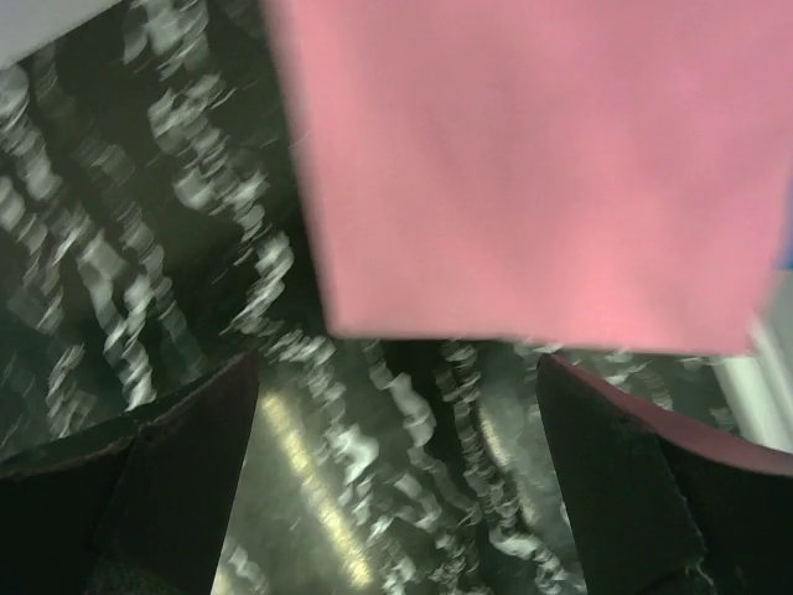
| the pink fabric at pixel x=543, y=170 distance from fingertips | 0.129 metres |
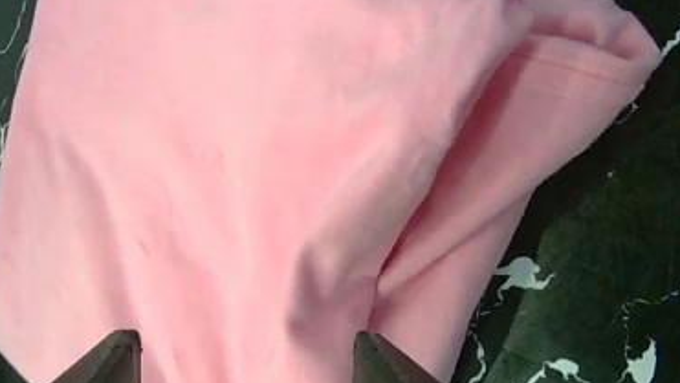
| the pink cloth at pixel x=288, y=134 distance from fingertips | 0.101 metres |
